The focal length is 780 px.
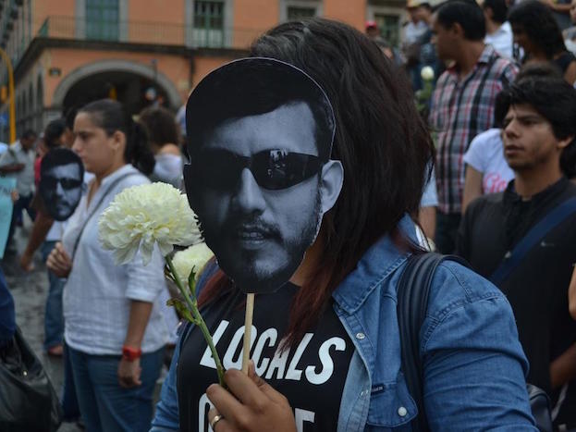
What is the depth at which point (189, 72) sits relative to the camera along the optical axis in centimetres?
3051

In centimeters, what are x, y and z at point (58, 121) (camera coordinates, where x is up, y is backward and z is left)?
(78, -648, 190)

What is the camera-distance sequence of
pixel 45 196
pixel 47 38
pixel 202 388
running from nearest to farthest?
pixel 202 388, pixel 45 196, pixel 47 38

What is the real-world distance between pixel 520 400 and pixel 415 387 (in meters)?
0.15

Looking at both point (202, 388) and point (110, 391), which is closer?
point (202, 388)

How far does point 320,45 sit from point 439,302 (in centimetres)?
46

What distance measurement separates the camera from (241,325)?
53.8 inches

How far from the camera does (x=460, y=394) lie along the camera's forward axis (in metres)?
1.15

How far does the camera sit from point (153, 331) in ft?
10.5

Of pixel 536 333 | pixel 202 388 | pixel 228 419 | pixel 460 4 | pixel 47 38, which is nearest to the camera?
pixel 228 419

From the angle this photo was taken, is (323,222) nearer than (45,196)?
Yes

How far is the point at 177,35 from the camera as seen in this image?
100 feet

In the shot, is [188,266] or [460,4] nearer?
[188,266]

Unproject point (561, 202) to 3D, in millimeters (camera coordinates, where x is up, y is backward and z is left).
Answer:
(48, -2681, -943)

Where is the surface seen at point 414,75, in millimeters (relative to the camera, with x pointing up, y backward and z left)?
(1447, -8023, -1304)

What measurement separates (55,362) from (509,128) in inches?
159

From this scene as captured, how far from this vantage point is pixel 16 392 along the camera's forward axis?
2.85m

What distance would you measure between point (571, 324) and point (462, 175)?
2019mm

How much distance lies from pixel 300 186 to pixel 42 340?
5635mm

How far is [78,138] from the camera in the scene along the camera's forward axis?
3.33 meters

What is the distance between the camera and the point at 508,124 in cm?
295

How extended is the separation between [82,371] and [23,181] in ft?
29.6

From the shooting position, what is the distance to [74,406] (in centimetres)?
428
